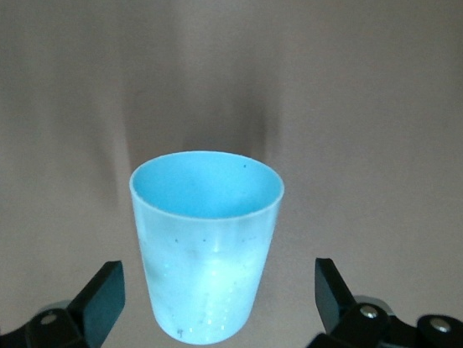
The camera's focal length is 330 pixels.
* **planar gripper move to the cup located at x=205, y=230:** 0 centimetres to the left / 3 centimetres up
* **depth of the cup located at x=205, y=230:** 13 centimetres
